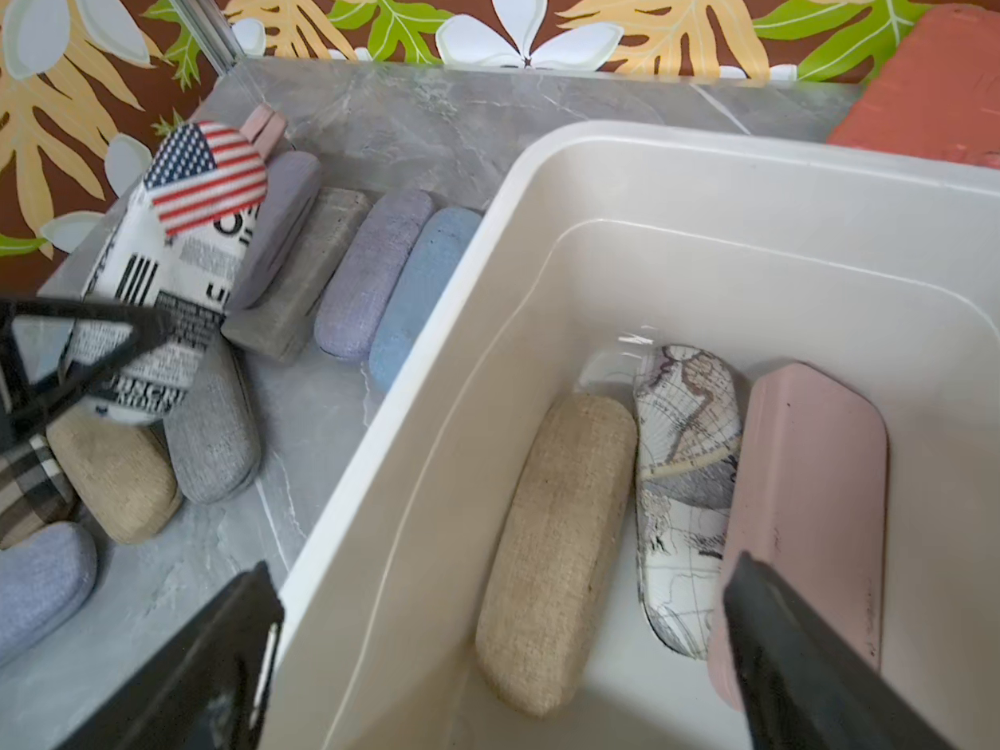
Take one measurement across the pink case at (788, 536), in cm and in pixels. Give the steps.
Physical size ≈ 7.8 cm
Opposite edges: (727, 534), (884, 540)
Size in the image = √((884 - 727)² + (540 - 534)²) = 157 px
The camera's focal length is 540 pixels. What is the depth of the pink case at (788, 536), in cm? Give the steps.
Distance from the camera = focal length · physical size / size in the image = 540 · 7.8 / 157 = 26.8 cm
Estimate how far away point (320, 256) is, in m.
0.46
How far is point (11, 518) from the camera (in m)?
0.40
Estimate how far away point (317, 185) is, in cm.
50.1
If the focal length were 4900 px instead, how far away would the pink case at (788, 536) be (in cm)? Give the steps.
Distance from the camera = focal length · physical size / size in the image = 4900 · 7.8 / 157 = 243.4 cm
